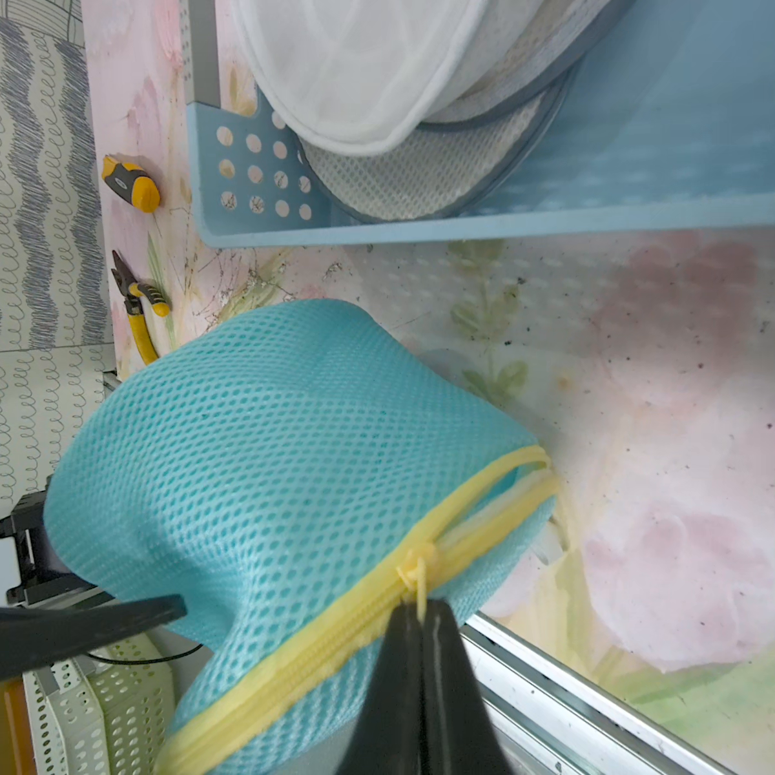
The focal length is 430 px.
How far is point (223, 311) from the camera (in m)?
0.392
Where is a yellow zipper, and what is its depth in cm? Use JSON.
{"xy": [433, 555], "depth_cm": 9.7}
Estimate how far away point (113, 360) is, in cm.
64.2
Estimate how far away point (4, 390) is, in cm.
55.3
